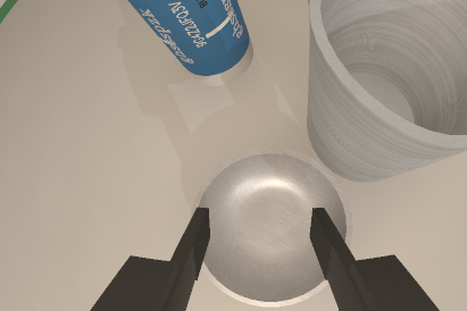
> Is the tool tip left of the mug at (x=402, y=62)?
Yep.
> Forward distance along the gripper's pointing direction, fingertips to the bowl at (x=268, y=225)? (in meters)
It's 0.013 meters.
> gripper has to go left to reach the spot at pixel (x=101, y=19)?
Yep.
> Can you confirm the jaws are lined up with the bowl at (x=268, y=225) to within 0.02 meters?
Yep.
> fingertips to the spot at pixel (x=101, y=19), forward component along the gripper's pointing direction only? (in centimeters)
12.1 centimeters more.
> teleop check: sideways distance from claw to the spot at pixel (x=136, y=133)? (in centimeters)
8.7 centimeters to the left, approximately.
